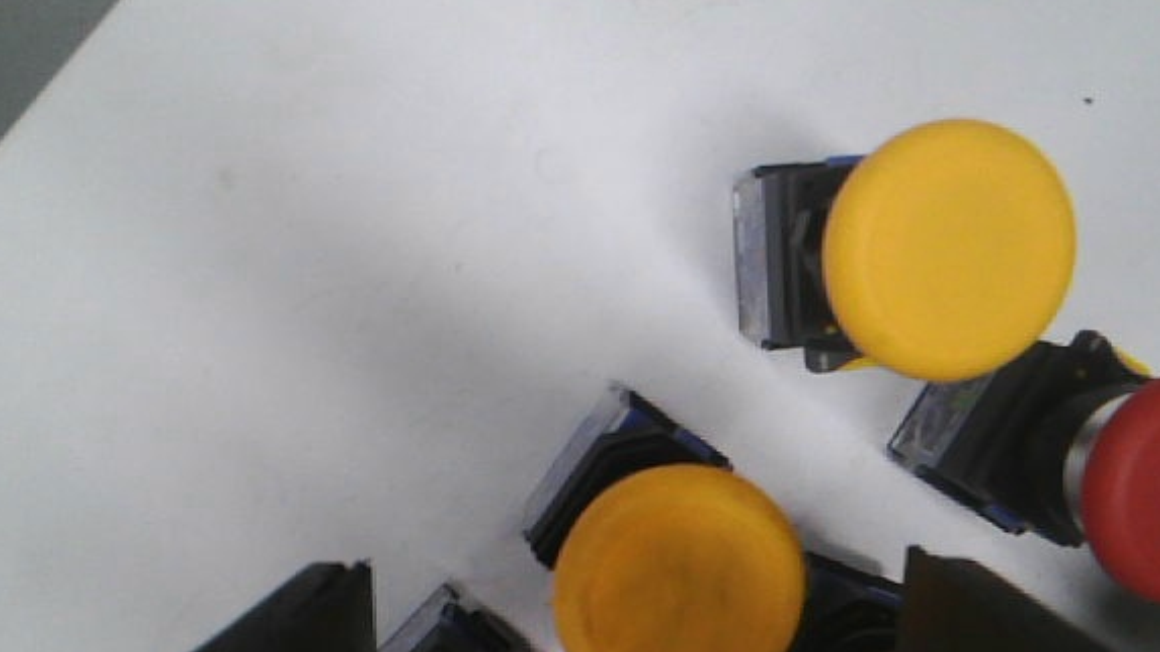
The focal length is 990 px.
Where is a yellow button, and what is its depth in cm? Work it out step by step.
Position in the image: (679, 574)
Edge pixels: (555, 591), (804, 591)
Apparent span = 804 − 555 = 249 px
True span ≈ 3.8 cm
Depth = focal length × true span / apparent span = 990 × 3.8 / 249 = 15.1 cm
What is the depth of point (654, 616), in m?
0.15
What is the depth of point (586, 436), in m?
0.20
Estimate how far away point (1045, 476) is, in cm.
17.9
